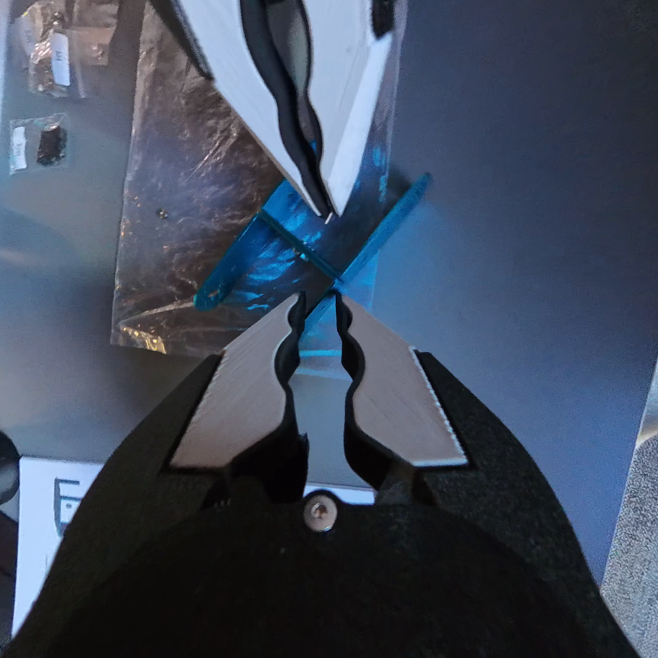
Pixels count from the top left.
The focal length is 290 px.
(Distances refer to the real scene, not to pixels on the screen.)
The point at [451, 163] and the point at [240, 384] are 5.9 inches apart.
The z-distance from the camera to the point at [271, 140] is 4.4 inches.
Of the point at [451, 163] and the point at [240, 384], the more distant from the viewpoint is the point at [451, 163].
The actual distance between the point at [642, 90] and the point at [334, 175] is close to 5.7 inches.
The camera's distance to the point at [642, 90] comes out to 5.2 inches.
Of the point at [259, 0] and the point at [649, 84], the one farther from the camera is the point at [649, 84].
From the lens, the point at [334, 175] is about 4.6 inches away.
